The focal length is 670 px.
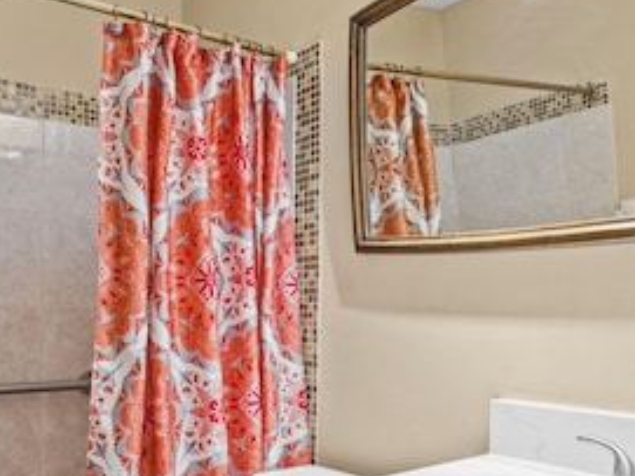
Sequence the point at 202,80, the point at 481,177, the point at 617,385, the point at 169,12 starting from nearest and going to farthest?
the point at 617,385 → the point at 481,177 → the point at 202,80 → the point at 169,12

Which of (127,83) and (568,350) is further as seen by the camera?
(127,83)

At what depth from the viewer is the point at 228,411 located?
1.65 m

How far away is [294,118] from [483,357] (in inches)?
35.3

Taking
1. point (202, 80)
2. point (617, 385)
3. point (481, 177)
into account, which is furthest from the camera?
point (202, 80)

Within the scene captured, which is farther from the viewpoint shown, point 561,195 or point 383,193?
point 383,193

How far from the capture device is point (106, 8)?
64.0 inches

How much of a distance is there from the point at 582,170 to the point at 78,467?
5.62 feet

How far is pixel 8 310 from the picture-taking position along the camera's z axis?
1.97 metres

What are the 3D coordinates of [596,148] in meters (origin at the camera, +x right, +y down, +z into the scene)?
(0.48, -0.15, 1.22)

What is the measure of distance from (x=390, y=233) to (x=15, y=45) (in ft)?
4.54

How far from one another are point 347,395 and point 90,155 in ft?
3.88

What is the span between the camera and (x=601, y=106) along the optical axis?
122 centimetres

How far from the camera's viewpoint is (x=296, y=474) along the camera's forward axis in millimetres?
1575

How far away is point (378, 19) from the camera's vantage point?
1.67 meters

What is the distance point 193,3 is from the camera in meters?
2.51

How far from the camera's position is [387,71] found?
1.63m

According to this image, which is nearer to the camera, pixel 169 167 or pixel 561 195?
pixel 561 195

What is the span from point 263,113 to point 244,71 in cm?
12

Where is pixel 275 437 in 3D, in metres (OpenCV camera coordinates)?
(-0.11, 0.52, 1.69)

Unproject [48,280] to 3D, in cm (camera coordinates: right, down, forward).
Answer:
(-86, 14, 206)

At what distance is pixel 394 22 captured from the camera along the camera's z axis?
1626 millimetres

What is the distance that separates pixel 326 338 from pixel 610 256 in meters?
0.78
